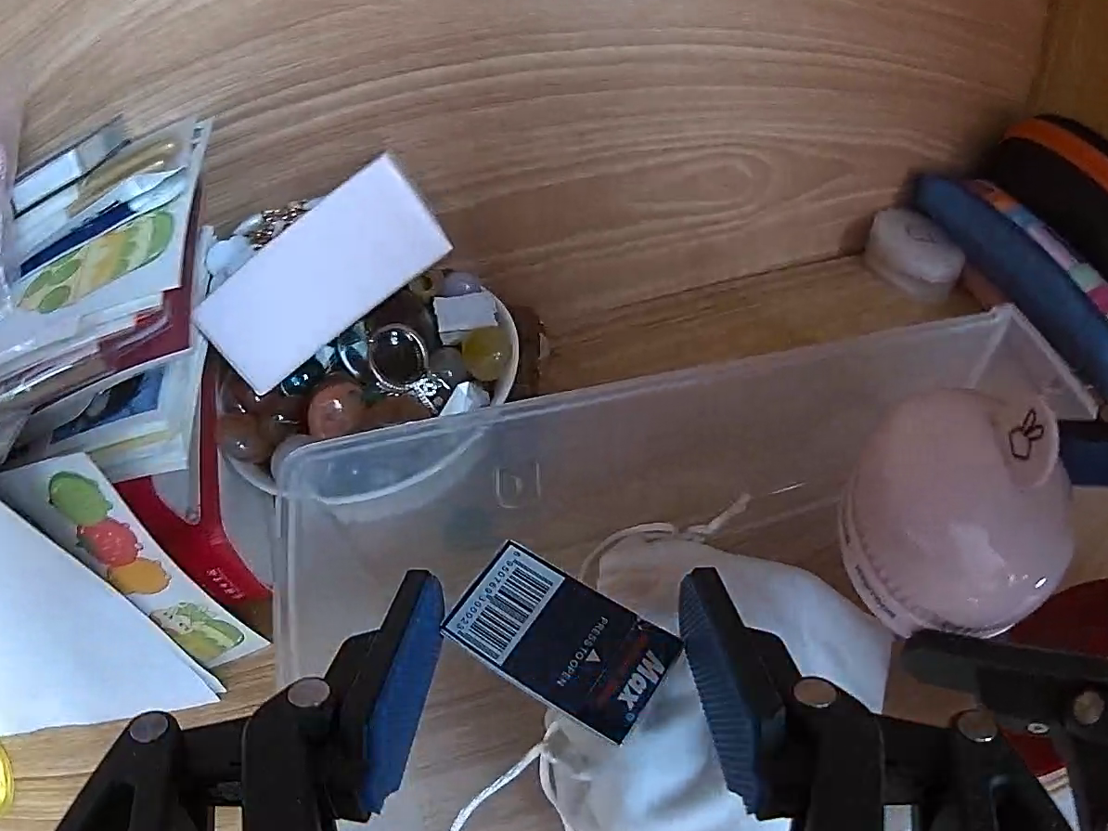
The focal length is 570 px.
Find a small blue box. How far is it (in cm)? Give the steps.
Pixel: (565, 643)
Endpoints: (471, 584), (652, 697)
Span in the image = sqrt((652 - 471)**2 + (697 - 584)**2) = 213 px
Real span ~ 4.5 cm
Depth = focal length * real span / span in the image = 570 * 4.5 / 213 = 12.0 cm
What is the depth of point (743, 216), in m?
0.263
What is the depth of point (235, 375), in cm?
15.4
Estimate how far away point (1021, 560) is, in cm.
8.8
